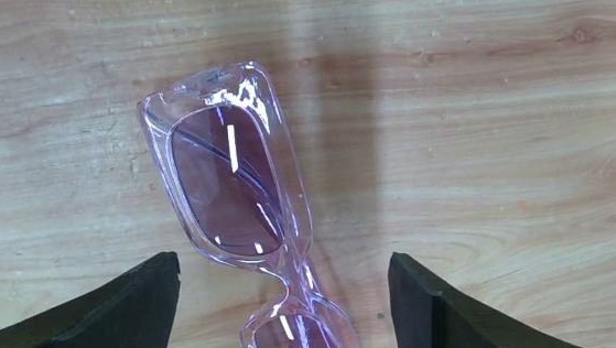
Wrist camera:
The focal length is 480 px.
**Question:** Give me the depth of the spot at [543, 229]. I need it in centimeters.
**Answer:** It's about 19.4 cm away.

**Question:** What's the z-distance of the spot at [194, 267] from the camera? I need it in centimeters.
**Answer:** I'd estimate 18.4 cm.

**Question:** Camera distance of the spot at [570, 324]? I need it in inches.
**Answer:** Somewhere near 8.3 in.

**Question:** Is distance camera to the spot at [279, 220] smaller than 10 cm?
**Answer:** Nope

